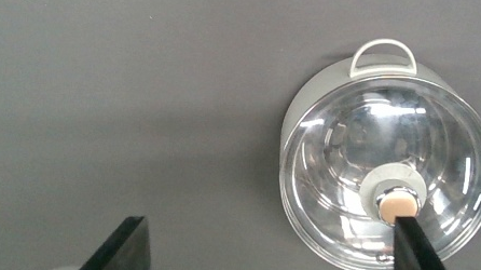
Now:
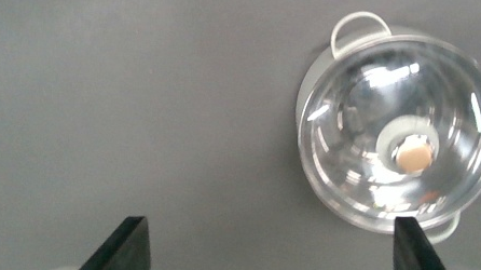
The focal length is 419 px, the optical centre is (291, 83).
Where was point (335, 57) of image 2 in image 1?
[352, 77]
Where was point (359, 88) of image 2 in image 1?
[359, 111]
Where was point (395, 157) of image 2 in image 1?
[379, 201]
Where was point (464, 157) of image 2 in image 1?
[438, 214]
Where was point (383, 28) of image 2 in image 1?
[410, 65]
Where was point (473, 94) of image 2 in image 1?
[470, 159]
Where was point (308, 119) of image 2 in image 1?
[300, 127]
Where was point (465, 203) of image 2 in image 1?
hidden
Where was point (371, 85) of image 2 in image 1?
[371, 112]
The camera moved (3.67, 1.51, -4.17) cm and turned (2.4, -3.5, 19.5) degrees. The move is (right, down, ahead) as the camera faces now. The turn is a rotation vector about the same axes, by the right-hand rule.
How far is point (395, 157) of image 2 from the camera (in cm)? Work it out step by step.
Match in image 1: (379, 201)
Lens distortion: small
Corrected for the turn = (379, 201) rotated by (-2.4, 3.5, -19.5) degrees = (445, 180)
Shift in x = 445 - 395 = 50 px
Pixels from centre = 445 - 291 = 154 px
Depth = (focal length * move right - pixels from centre * move ahead) / shift = (419 * 3.67 - 154 * (-4.17)) / 50 = (1537.73 - (-642.18)) / 50 = 2179.91 / 50 = 43.6 cm
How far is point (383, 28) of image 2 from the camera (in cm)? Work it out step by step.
Match in image 1: (410, 65)
Lens distortion: small
Corrected for the turn = (410, 65) rotated by (-2.4, 3.5, -19.5) degrees = (427, 38)
Shift in x = 427 - 383 = 44 px
Pixels from centre = 427 - 291 = 136 px
Depth = (focal length * move right - pixels from centre * move ahead) / shift = (419 * 3.67 - 136 * (-4.17)) / 44 = (1537.73 - (-567.12)) / 44 = 2104.85 / 44 = 47.8 cm
